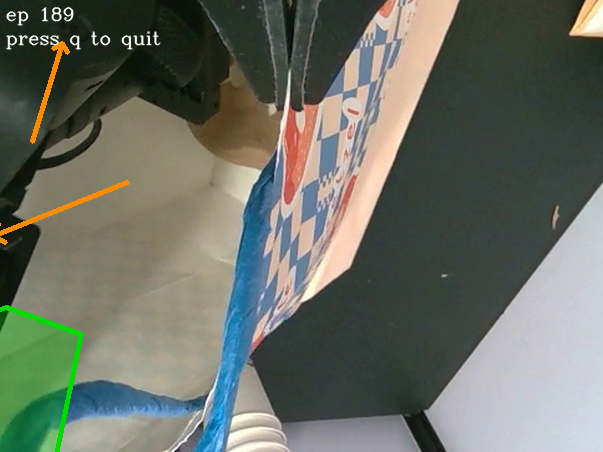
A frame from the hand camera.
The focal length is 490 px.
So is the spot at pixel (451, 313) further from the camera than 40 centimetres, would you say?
Yes.
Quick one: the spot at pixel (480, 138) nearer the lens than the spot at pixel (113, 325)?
No.
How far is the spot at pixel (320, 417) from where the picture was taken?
76.1 centimetres.
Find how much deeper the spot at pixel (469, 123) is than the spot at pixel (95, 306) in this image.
22.3 centimetres.
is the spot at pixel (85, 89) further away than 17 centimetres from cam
No.
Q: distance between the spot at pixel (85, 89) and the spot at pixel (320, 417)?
72.6 centimetres.
